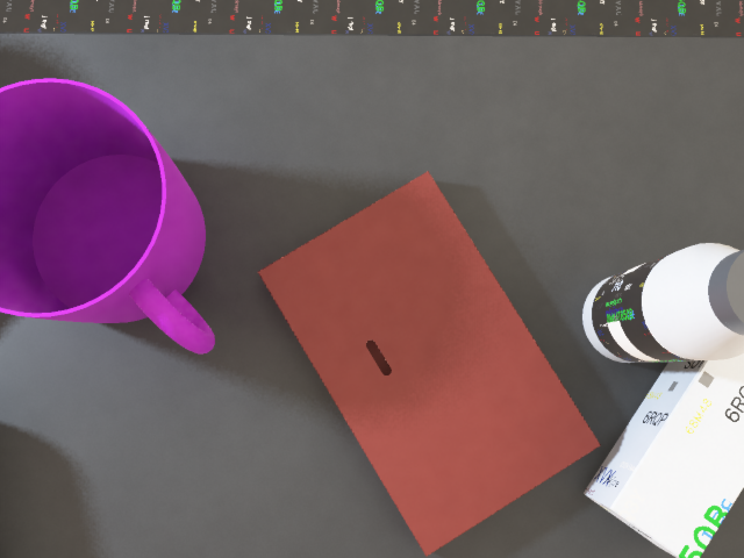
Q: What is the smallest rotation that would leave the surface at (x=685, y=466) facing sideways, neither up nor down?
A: about 90°
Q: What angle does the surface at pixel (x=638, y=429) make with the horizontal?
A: about 90°
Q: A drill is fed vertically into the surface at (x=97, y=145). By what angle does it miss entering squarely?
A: about 87°
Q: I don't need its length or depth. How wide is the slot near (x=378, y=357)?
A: about 0.005 m
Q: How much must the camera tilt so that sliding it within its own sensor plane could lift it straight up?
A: about 83°
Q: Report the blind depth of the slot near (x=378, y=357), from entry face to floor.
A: about 0.006 m
